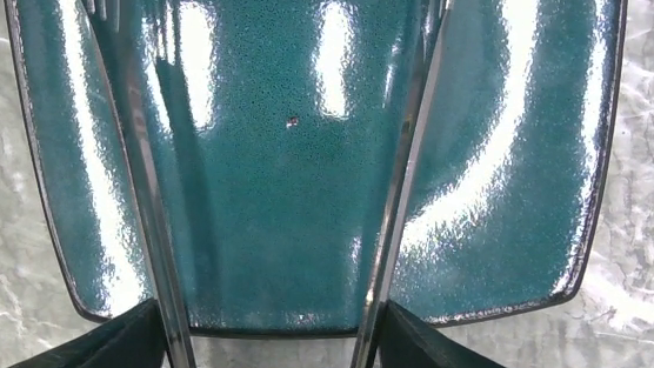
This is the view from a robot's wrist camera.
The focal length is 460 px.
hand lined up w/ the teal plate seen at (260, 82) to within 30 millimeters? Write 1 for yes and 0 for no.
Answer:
0
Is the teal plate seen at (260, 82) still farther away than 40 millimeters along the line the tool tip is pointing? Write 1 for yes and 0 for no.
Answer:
1
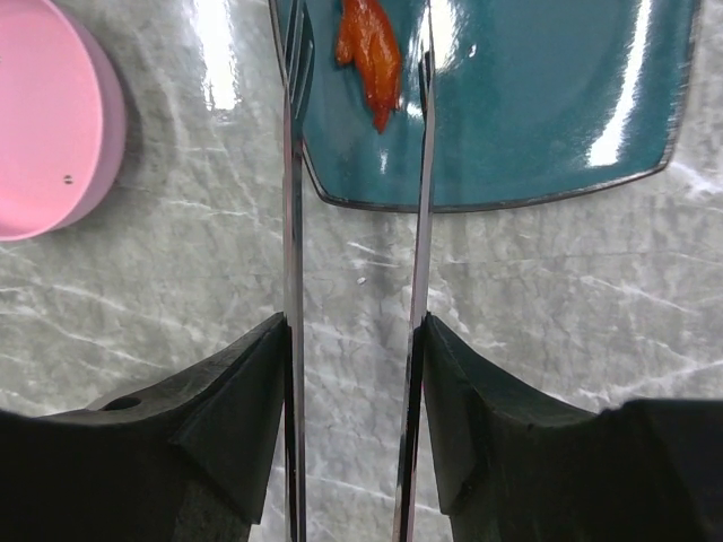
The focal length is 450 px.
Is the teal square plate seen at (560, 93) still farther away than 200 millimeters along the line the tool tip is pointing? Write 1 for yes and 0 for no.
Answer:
0
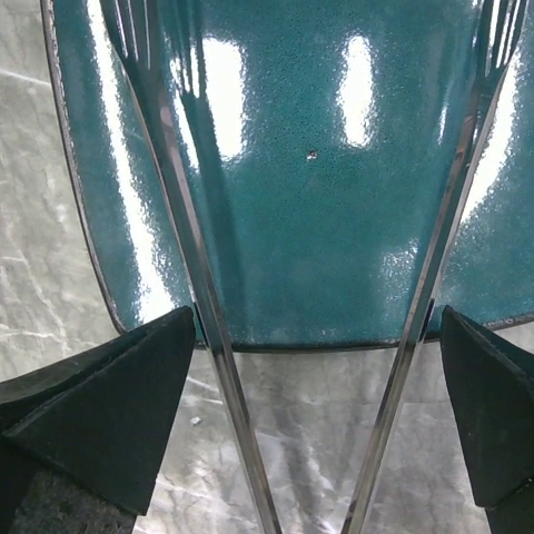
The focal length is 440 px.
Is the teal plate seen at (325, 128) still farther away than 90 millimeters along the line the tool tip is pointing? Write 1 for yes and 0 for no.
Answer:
0
